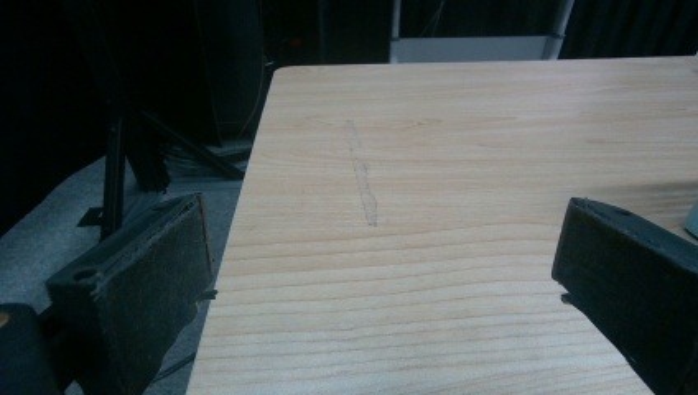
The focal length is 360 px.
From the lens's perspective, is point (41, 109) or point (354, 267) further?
point (41, 109)

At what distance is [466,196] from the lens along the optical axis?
22.7cm

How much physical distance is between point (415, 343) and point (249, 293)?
3.06 inches

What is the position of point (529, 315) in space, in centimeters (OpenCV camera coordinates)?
(7.8, 5.1, 15.5)

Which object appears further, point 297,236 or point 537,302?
point 297,236

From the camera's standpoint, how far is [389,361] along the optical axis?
0.456 feet

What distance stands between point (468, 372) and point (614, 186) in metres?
0.181

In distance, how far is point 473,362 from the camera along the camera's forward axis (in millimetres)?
138

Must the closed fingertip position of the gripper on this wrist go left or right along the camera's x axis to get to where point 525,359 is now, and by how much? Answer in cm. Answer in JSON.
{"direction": "right", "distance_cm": 5.9}

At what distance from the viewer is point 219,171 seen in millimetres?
1181

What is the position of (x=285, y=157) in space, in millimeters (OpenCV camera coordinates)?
(-48, -31, 271)

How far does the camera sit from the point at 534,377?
133mm

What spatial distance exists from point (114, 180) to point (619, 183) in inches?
43.26

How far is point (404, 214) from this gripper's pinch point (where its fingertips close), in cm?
10.2

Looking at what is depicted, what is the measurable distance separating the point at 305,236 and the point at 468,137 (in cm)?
17.4

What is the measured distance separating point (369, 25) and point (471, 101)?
1047mm

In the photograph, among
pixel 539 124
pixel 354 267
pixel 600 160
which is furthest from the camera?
pixel 539 124

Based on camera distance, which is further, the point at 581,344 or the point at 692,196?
the point at 692,196

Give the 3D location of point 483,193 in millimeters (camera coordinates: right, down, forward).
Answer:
(86, -3, 230)

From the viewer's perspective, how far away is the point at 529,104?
358 mm

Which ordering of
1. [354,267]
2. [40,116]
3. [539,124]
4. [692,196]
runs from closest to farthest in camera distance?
[354,267] → [692,196] → [539,124] → [40,116]

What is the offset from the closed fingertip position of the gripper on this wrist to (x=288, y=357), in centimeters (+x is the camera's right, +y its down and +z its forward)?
(-3.3, 5.6, 2.7)

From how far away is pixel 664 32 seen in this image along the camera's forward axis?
133.1 centimetres

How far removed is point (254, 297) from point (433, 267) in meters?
0.088

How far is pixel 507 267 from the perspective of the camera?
0.178 meters

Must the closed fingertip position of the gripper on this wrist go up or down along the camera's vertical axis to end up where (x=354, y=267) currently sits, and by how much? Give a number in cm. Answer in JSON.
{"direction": "down", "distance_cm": 2.7}

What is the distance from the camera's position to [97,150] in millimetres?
1348
